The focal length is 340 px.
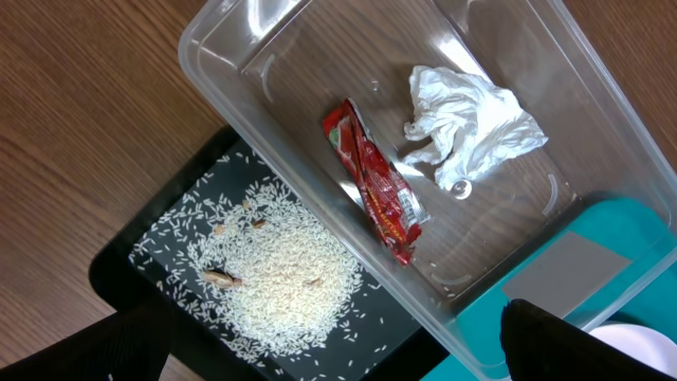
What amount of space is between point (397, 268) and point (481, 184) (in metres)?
0.118

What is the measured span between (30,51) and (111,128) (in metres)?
0.082

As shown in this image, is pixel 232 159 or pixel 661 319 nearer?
pixel 232 159

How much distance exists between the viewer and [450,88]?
0.244m

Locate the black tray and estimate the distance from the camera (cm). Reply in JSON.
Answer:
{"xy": [116, 269], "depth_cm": 29.6}

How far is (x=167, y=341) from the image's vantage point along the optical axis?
93mm

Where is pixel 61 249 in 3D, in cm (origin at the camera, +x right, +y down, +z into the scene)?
(-25.1, 5.2, 30.6)

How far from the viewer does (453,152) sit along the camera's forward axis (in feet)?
0.849

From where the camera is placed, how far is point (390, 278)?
0.764ft

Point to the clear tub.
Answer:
[212, 64]

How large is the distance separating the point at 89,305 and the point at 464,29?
16.52 inches

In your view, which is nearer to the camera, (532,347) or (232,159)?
(532,347)

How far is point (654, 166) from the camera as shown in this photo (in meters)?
0.241

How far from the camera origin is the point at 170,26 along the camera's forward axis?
0.277m

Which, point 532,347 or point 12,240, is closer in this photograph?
point 532,347

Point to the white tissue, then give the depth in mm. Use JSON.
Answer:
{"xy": [464, 126], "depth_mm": 245}

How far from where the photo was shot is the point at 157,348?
8.6 cm

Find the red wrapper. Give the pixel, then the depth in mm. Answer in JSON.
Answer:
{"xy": [377, 185], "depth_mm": 285}

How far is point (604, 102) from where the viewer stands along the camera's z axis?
252 millimetres

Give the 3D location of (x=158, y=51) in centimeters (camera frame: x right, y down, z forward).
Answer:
(-15.0, -11.5, 27.9)

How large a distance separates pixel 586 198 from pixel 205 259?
359mm
